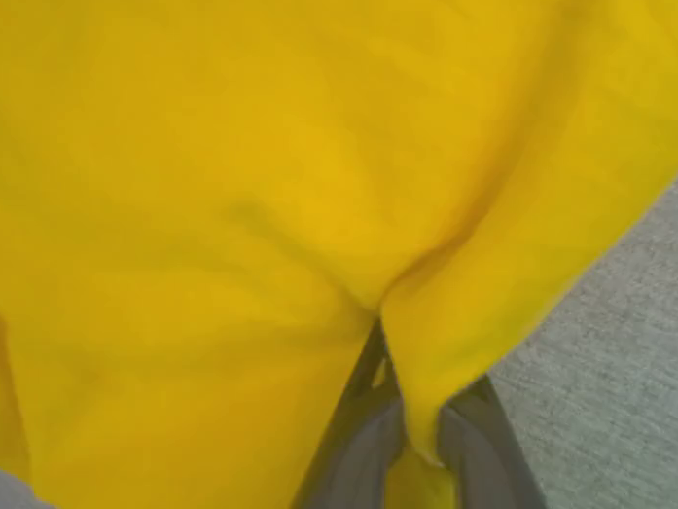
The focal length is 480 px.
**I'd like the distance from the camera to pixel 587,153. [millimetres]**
Somewhere near 87 millimetres.

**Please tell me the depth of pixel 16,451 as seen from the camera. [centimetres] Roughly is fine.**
Looks like 13 centimetres.

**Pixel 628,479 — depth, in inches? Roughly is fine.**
4 inches.

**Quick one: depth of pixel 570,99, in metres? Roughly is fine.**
It's roughly 0.09 metres from the lens.

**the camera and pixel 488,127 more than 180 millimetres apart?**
no

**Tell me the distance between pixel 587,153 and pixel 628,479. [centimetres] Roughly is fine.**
Close to 7 centimetres.

